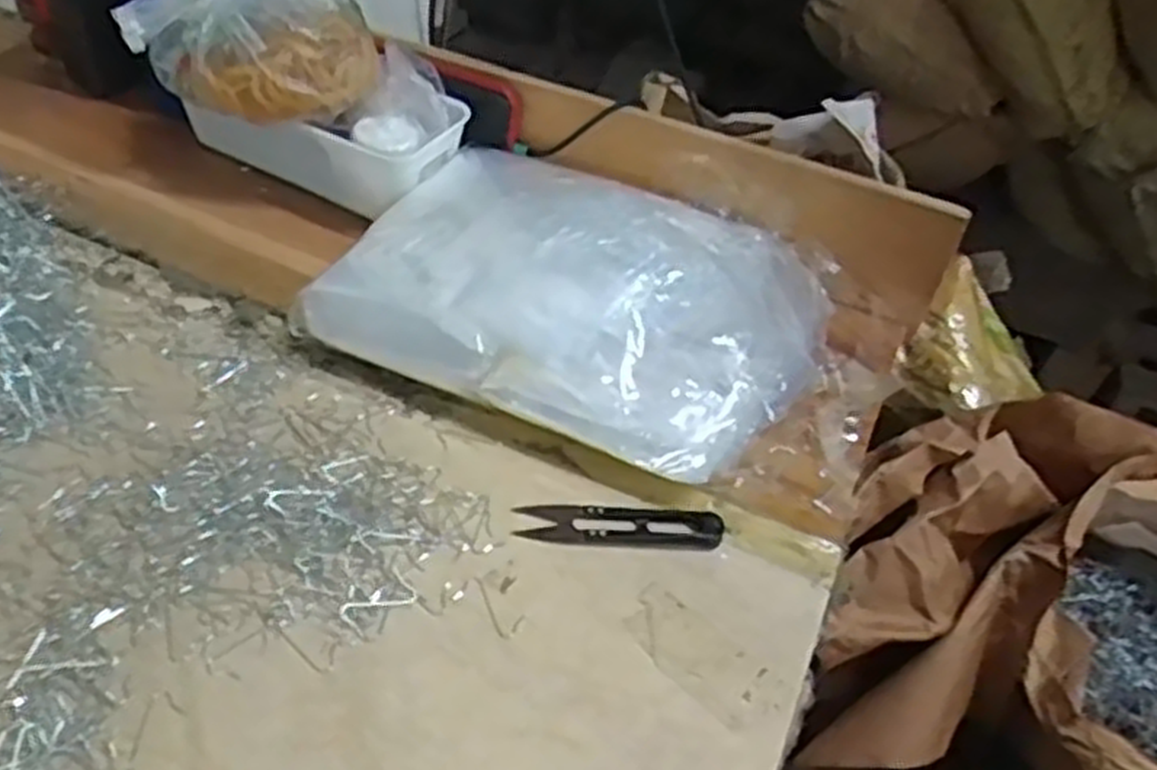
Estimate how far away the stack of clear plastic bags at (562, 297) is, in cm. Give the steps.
Edges: (378, 218), (814, 389)
Physical span ≈ 28.0 cm
Apparent span = sqrt((814 - 378)^2 + (389 - 218)^2) = 468 px
Focal length ≈ 950 px
Depth = focal length * physical span / apparent span = 950 * 28.0 / 468 = 56.8 cm
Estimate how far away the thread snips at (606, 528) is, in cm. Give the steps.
Edges: (517, 514), (724, 524)
Physical span ≈ 10.6 cm
Apparent span = sqrt((724 - 517)^2 + (524 - 514)^2) = 207 px
Depth = focal length * physical span / apparent span = 950 * 10.6 / 207 = 48.6 cm
